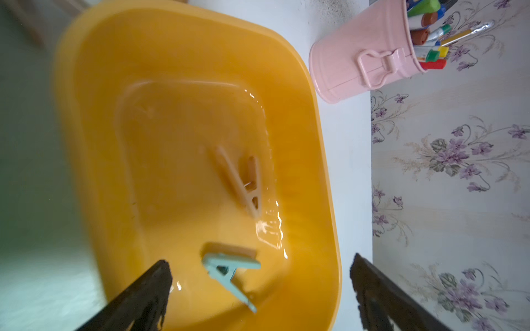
1. Is the pixel column number of the orange tray at (85, 143) lower than that of the image's centre column?
yes
2. If a scanner read this picture from top to bottom, which of the tan clothespin at (253, 192) or the grey-green clothespin at (229, 272) would get scanned last?
the grey-green clothespin
